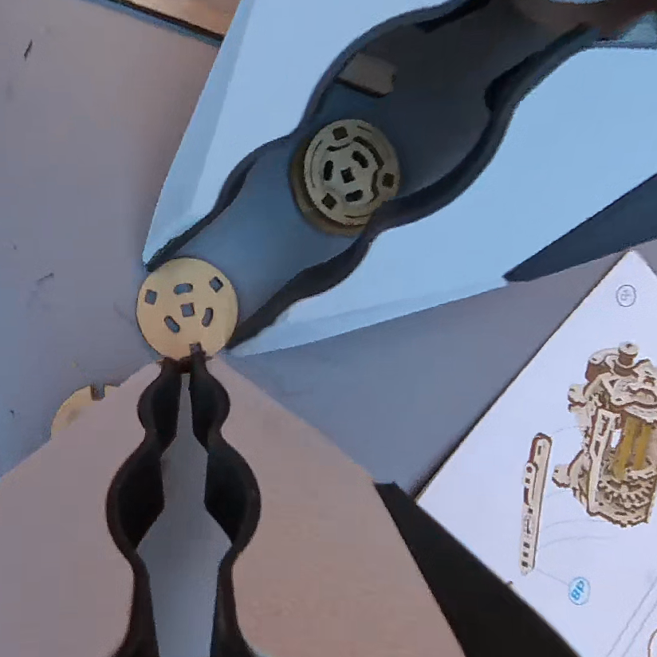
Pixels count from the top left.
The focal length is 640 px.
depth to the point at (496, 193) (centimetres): 13.0
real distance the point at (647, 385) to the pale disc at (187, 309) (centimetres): 14.1
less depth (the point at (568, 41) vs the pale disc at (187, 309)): point at (568, 41)
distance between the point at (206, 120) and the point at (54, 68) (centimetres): 5.0
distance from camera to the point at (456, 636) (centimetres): 7.4
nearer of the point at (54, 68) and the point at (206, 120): point at (206, 120)
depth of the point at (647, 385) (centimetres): 21.6
